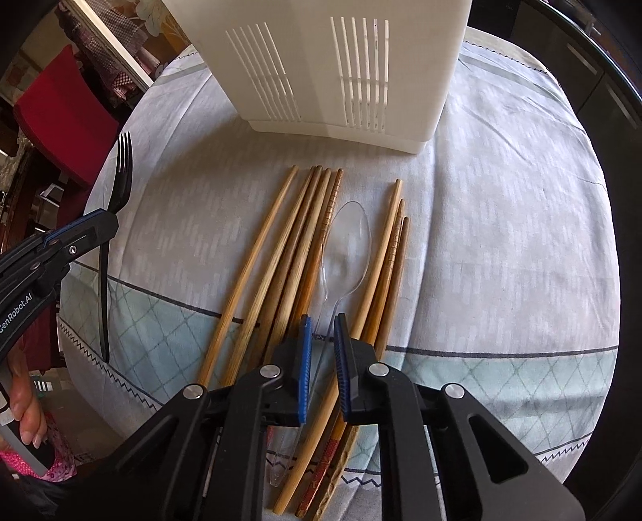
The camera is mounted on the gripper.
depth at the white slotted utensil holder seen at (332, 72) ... 9.4 centimeters
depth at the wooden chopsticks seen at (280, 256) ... 14.4 centimeters
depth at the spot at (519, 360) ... 10.7 centimeters
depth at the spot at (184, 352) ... 14.4 centimeters
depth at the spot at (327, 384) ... 12.6 centimeters
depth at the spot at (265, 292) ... 13.9 centimeters
